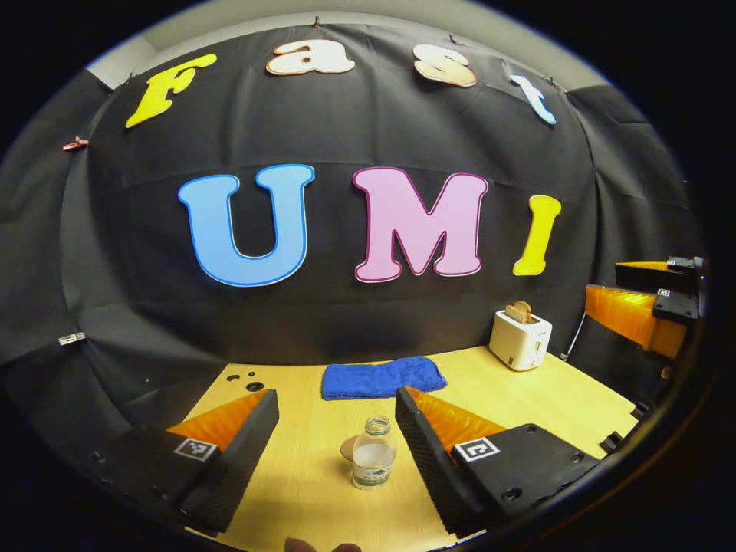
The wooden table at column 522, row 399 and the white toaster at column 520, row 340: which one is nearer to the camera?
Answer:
It looks like the wooden table is nearer.
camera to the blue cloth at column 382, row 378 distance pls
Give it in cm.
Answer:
It's 60.9 cm away.
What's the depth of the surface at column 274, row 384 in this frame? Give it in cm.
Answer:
Approximately 59.3 cm.
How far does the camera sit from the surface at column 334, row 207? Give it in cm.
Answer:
Approximately 51.3 cm.
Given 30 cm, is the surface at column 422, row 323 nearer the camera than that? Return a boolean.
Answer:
false
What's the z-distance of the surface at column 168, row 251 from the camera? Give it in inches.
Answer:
Roughly 18.1 in.
